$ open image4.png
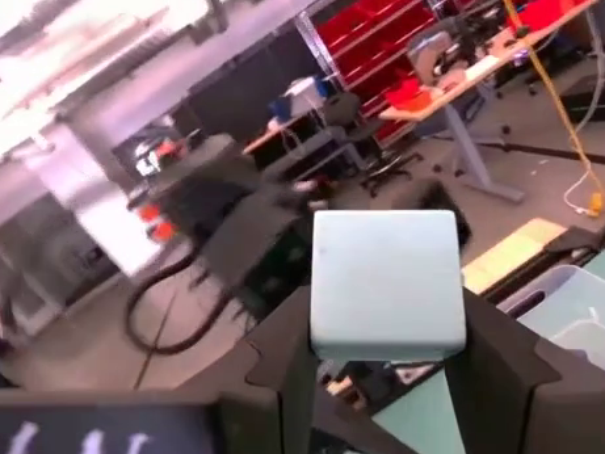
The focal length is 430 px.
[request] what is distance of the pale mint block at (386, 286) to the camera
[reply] 83 millimeters.
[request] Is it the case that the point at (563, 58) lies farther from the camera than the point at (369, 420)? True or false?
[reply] True.
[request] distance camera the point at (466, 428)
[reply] 81 millimeters.
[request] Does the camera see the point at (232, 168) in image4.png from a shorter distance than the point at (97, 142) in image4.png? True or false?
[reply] True.
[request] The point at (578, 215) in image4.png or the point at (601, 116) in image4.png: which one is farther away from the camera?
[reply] The point at (601, 116) in image4.png.
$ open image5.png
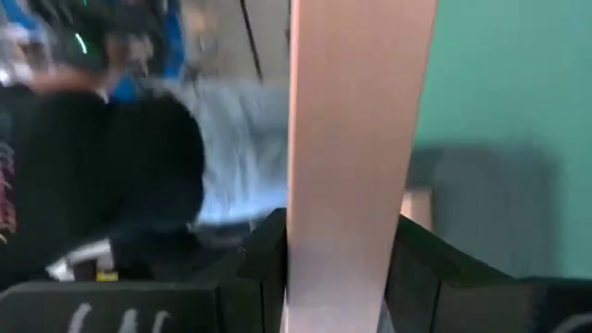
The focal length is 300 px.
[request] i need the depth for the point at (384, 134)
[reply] 68 millimeters.
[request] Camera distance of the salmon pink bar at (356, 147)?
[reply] 69 millimeters.
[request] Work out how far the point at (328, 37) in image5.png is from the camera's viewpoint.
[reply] 60 millimeters.
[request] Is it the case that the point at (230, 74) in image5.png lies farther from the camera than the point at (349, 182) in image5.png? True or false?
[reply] True.
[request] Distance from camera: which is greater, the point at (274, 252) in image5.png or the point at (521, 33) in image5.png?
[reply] The point at (521, 33) in image5.png.
